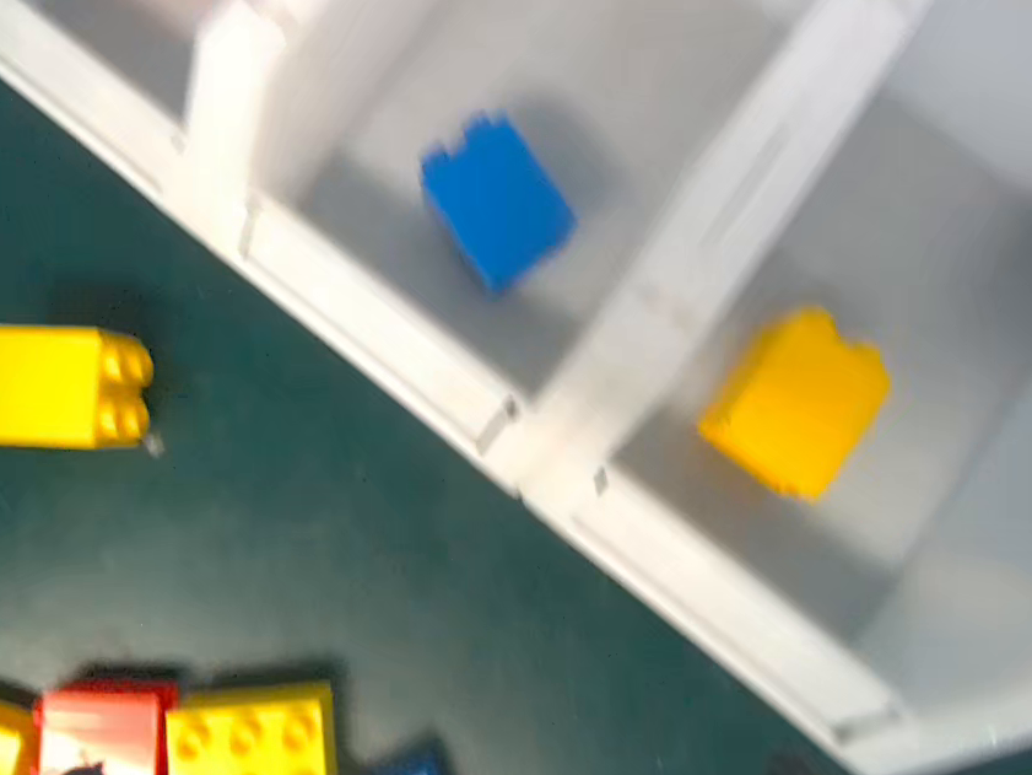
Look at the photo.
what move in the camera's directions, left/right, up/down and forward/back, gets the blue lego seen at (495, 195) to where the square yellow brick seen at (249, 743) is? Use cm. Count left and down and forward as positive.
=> 7.6, 15.8, 0.5
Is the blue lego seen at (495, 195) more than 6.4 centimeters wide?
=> Nope.
